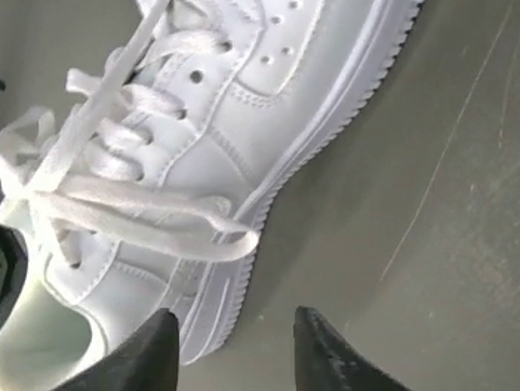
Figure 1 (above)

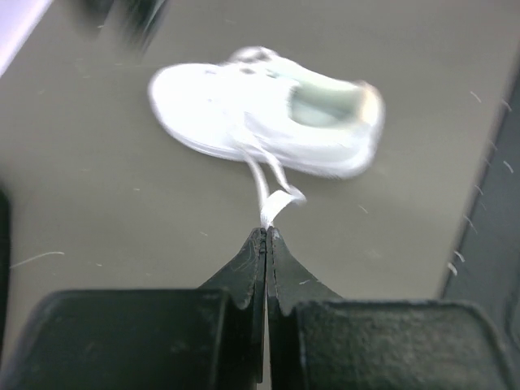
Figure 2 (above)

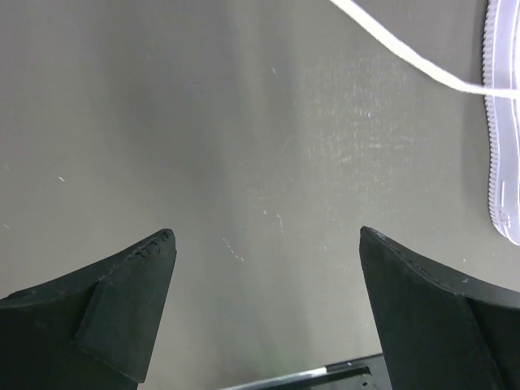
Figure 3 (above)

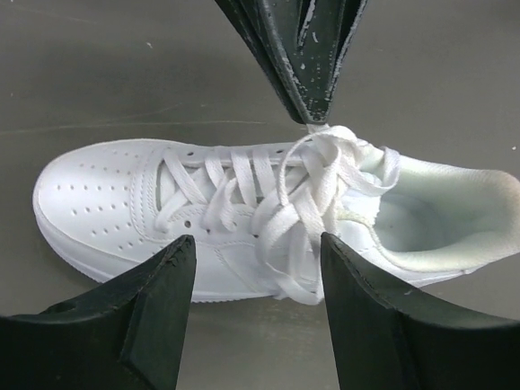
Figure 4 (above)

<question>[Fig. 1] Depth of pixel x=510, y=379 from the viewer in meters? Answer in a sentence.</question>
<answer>Pixel x=510, y=379 is at a depth of 0.207 m.</answer>
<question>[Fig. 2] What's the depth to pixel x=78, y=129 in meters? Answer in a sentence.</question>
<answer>From where the picture was taken, pixel x=78, y=129 is about 0.451 m away.</answer>
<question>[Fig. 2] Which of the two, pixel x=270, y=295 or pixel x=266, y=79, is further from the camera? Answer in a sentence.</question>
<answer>Of pixel x=270, y=295 and pixel x=266, y=79, the one farther from the camera is pixel x=266, y=79.</answer>
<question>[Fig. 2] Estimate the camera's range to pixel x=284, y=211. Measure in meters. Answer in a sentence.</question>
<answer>Pixel x=284, y=211 lies at roughly 0.376 m from the camera.</answer>
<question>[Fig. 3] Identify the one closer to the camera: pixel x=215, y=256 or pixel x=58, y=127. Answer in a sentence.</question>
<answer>Of pixel x=215, y=256 and pixel x=58, y=127, nearest the camera position is pixel x=58, y=127.</answer>
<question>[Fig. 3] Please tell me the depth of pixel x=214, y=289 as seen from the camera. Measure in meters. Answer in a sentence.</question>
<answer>Pixel x=214, y=289 has a depth from the camera of 0.292 m.</answer>
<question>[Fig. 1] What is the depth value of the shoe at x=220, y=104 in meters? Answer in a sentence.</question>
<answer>From the look of it, the shoe at x=220, y=104 is 0.195 m from the camera.</answer>
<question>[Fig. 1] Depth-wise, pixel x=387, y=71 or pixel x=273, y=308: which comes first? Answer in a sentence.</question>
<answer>In the comparison between pixel x=387, y=71 and pixel x=273, y=308, the closer to the camera is pixel x=387, y=71.</answer>
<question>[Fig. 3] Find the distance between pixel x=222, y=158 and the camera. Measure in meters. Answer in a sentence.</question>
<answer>The distance between the camera and pixel x=222, y=158 comes out to 0.251 m.</answer>
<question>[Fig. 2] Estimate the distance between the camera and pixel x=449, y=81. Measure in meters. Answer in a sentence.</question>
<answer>Pixel x=449, y=81 has a depth from the camera of 0.389 m.</answer>
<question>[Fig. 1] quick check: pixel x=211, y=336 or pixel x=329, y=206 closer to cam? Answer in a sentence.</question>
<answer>Looking at pixel x=211, y=336 and pixel x=329, y=206, what sits nearer the lens is pixel x=329, y=206.</answer>
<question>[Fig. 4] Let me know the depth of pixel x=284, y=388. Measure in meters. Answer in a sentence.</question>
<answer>The z-distance from the camera to pixel x=284, y=388 is 0.240 m.</answer>
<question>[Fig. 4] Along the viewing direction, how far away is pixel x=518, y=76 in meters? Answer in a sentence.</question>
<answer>Pixel x=518, y=76 sits 0.357 m from the camera.</answer>
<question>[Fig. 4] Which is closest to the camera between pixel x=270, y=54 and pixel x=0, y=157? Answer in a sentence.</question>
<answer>When pixel x=270, y=54 and pixel x=0, y=157 are compared by distance to the camera, the closer is pixel x=270, y=54.</answer>
